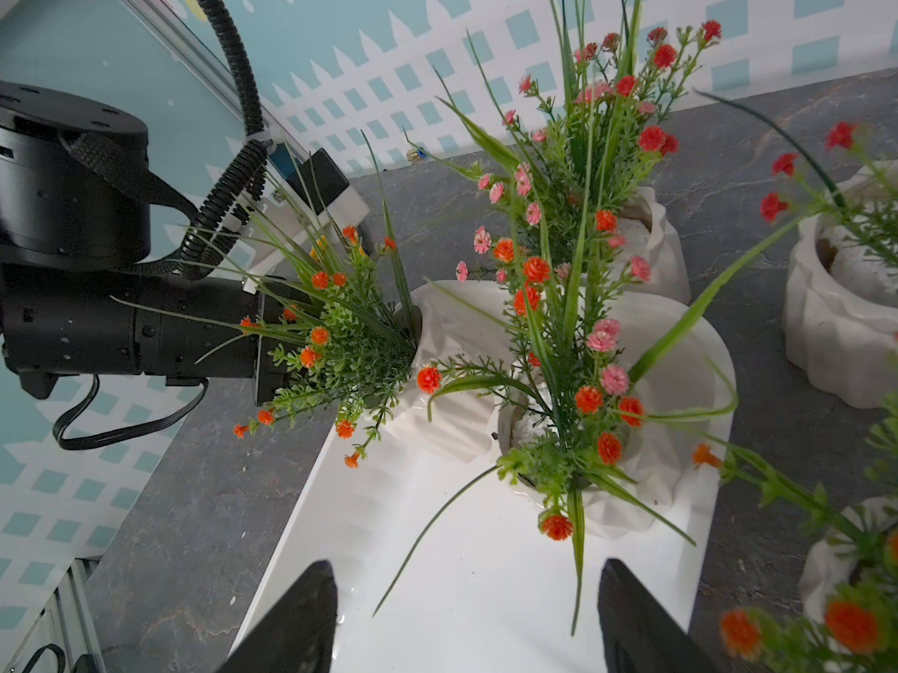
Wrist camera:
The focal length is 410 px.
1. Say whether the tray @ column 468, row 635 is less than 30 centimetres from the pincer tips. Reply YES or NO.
YES
